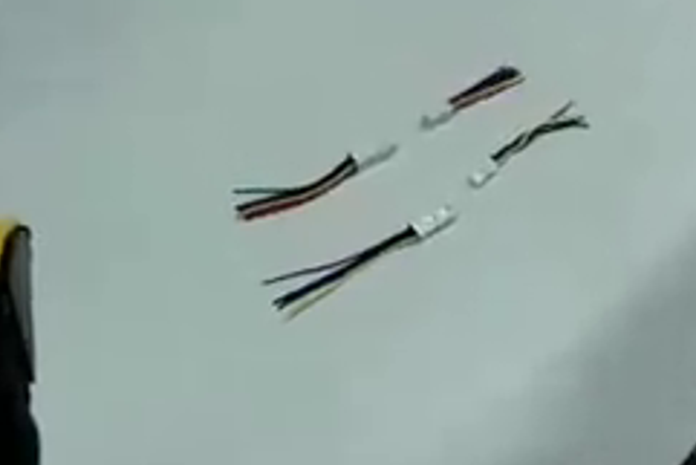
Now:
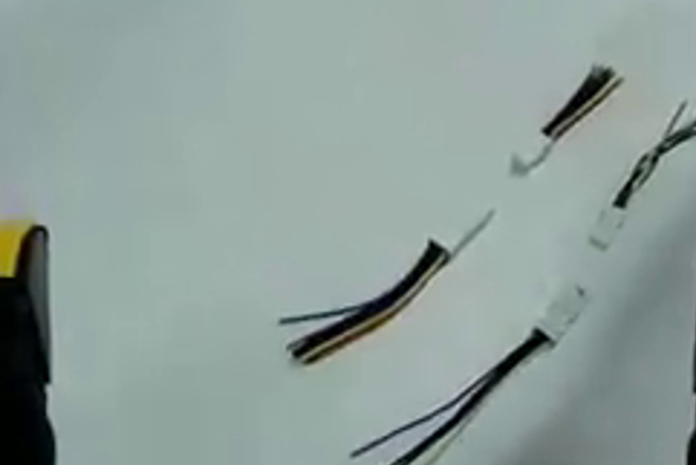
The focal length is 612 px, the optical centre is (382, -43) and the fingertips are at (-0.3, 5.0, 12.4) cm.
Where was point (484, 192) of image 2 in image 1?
[393, 130]
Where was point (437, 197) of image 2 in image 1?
[357, 122]
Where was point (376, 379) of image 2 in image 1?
[289, 238]
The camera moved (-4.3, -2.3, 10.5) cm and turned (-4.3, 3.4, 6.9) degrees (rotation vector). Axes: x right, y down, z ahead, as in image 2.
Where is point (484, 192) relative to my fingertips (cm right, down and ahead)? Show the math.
In image 1: (393, 130)
Lens distortion: too large to triangulate
Depth by eye ≈ 23.3 cm
Right of the camera ≈ 4.1 cm
Down from the camera ≈ 9.5 cm
Offset = (right, down, depth) - fingertips = (4.1, 9.5, 23.3) - (-0.3, 5.0, 12.4) = (4.4, 4.5, 10.9) cm
Between the fingers? no
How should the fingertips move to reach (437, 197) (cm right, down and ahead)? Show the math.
In image 1: (357, 122)
Lens distortion: significant, but it mostly cancels in the depth
With the camera's turn undone = (357, 122) rotated by (4.3, -3.4, -6.9) degrees = (338, 78)
Shift in y = 78 - 197 = -119 px
Pixels from centre = 78 - (-43) = 121 px
Depth = (focal length · move down - pixels from centre · move ahead) / shift = (612 · (-2.3) - 121 · 10.5) / (-119) = (-1407.6 - 1270.5) / (-119) = -2678.1 / (-119) = 22.5 cm
Right of the camera ≈ 2.1 cm
Down from the camera ≈ 9.4 cm
Offset = (right, down, depth) - fingertips = (2.1, 9.4, 22.5) - (-0.3, 5.0, 12.4) = (2.4, 4.4, 10.1) cm
Between the fingers? no
